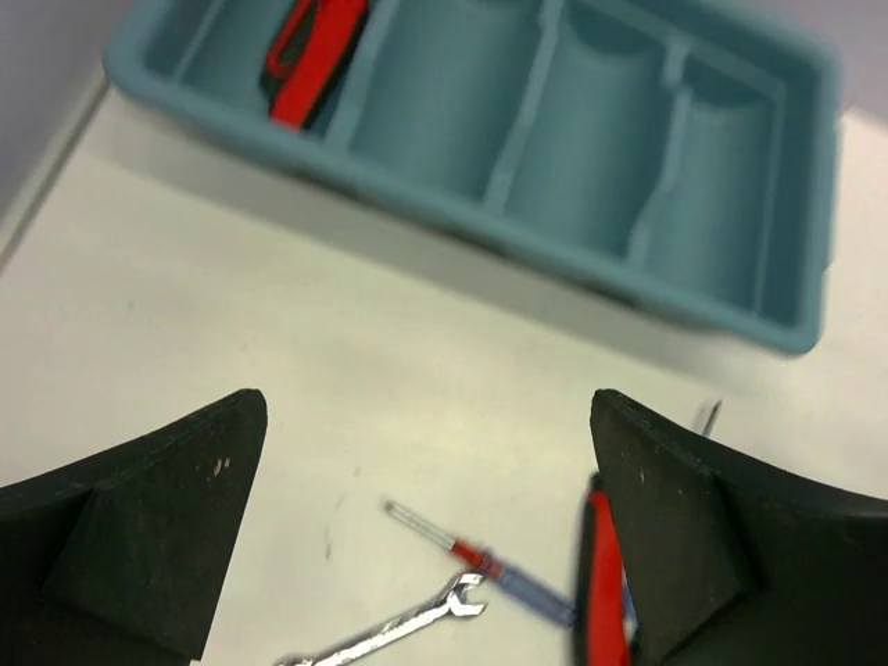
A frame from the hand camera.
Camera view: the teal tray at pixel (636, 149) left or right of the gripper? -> Confirmed: right.
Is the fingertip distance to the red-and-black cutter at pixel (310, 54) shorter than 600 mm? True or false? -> True.
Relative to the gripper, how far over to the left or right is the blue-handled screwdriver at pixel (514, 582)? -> Approximately 52 mm to the right.
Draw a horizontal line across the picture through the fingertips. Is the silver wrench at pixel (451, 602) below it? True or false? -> True.
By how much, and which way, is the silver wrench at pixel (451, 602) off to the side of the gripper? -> Should be 9 mm to the right.
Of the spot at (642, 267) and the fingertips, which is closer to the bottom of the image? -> The fingertips are nearer the bottom of the image than the spot at (642, 267).
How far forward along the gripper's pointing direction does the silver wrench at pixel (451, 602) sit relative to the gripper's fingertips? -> 12 mm in the pointing direction.
